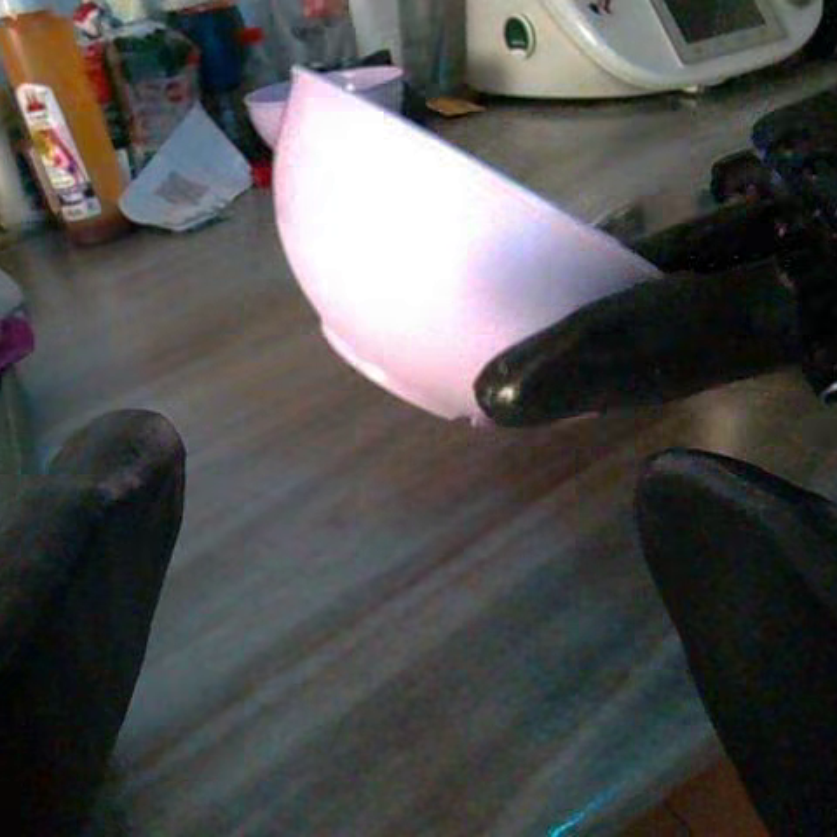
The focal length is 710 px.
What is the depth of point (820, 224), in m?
0.160
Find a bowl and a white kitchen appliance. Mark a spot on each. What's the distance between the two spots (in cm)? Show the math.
Bowl: pixel (431, 262), depth ≈ 15.9 cm
White kitchen appliance: pixel (532, 47), depth ≈ 63.1 cm
Gap in the image plane ≈ 32.8 cm
Depth gap = 63.1 − 15.9 = 47.2 cm
Total distance = √(gap in the image plane² + depth gap²) = √(32.8² + 47.2²) = 57.5 cm
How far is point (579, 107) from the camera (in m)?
0.644
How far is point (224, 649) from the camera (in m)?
0.184
